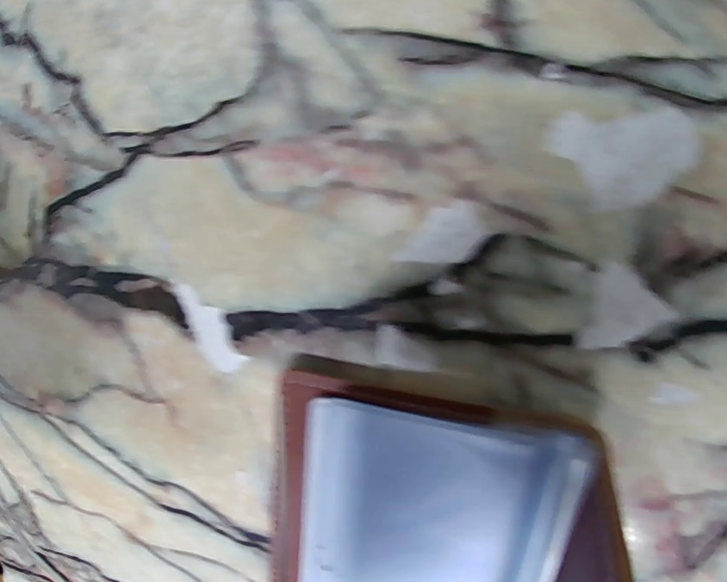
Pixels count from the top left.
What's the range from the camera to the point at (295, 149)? Roughly 145 millimetres.
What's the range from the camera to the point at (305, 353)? Roughly 154 millimetres.
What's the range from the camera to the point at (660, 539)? Roughly 128 millimetres.
